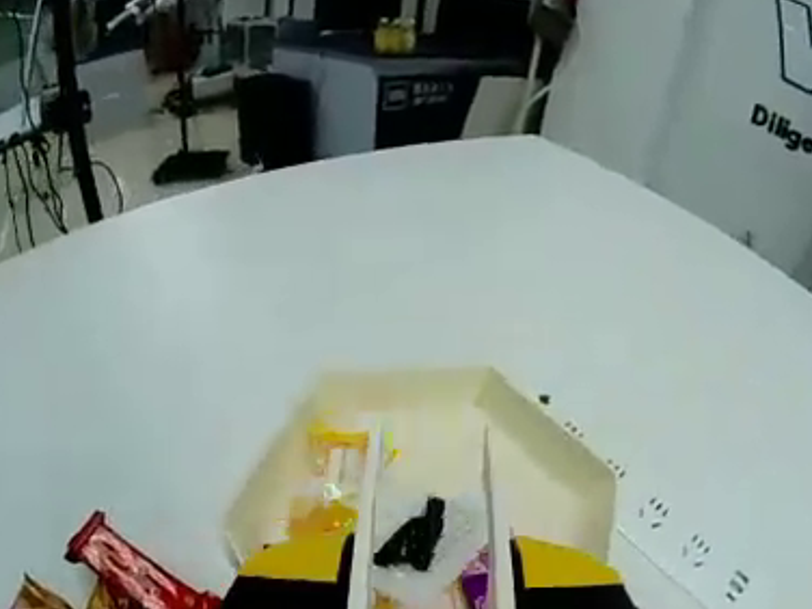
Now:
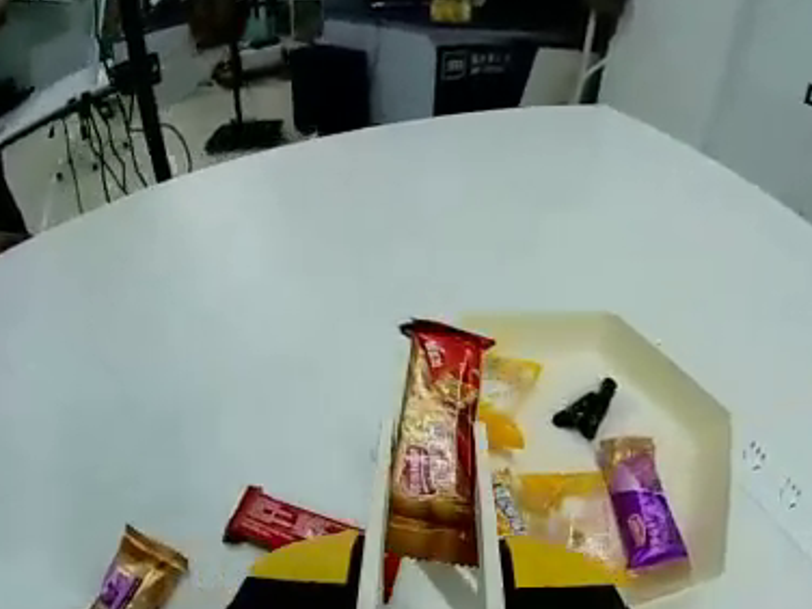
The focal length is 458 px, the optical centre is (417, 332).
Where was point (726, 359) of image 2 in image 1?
[630, 407]
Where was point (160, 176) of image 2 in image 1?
[92, 216]
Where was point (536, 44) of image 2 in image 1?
[480, 72]
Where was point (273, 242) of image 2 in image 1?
[170, 295]
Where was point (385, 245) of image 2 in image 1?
[275, 297]
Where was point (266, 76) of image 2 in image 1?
[217, 104]
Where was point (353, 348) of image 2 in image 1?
[228, 408]
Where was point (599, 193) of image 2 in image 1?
[509, 231]
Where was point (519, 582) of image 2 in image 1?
on the gripper
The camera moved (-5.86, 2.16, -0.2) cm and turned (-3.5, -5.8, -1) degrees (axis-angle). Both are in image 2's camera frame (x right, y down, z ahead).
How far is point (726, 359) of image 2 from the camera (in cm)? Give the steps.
In image 1: (630, 407)
Lens distortion: too large to triangulate
Estimated depth: about 32.8 cm
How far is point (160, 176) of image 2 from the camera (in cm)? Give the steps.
In image 1: (92, 216)
Lens distortion: too large to triangulate
Estimated depth: about 77.7 cm
